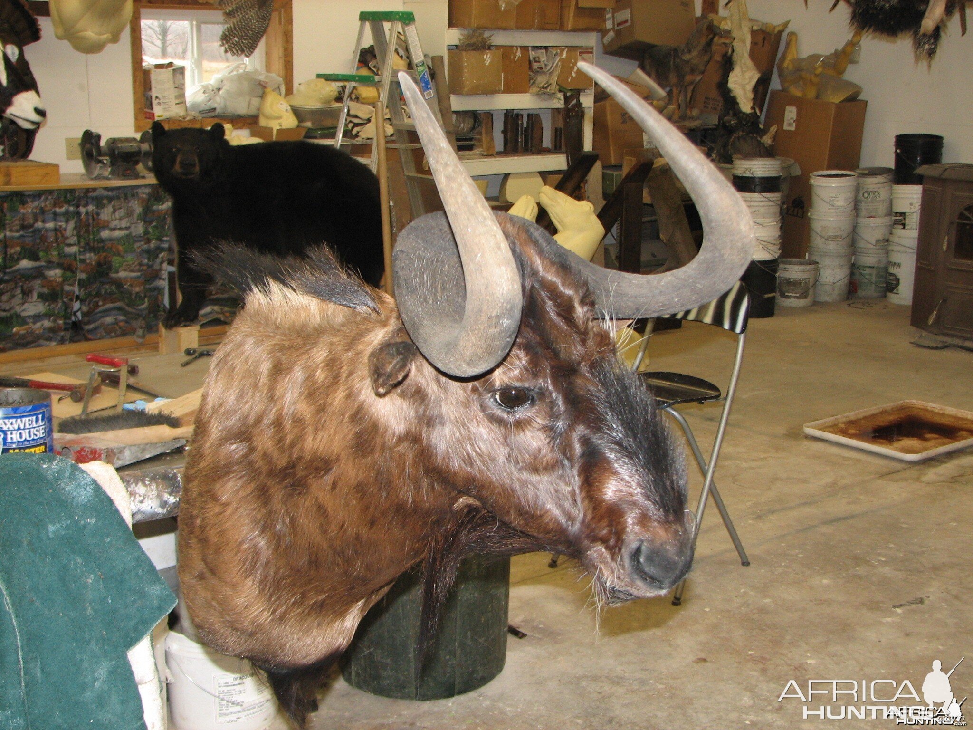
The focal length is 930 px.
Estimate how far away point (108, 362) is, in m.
3.479
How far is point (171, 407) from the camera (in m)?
2.652
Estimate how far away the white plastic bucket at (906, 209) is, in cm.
800.8
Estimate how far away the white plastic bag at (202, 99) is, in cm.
689.5
